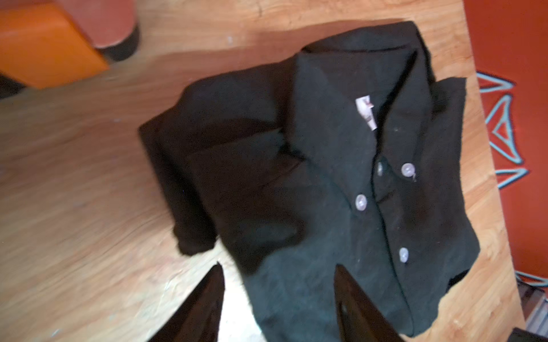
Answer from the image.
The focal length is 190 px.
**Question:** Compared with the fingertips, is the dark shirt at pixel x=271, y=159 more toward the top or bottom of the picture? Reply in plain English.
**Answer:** The dark shirt at pixel x=271, y=159 is closer to the top edge than the fingertips.

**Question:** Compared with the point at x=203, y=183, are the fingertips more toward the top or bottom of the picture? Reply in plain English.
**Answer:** The fingertips are closer to the bottom edge than the point at x=203, y=183.

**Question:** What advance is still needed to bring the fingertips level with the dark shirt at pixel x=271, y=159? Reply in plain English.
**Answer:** 37 millimetres forward.

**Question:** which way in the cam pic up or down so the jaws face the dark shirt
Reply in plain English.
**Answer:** Shift up.

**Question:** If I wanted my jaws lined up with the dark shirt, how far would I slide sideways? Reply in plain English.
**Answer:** I'd say 3 millimetres left.

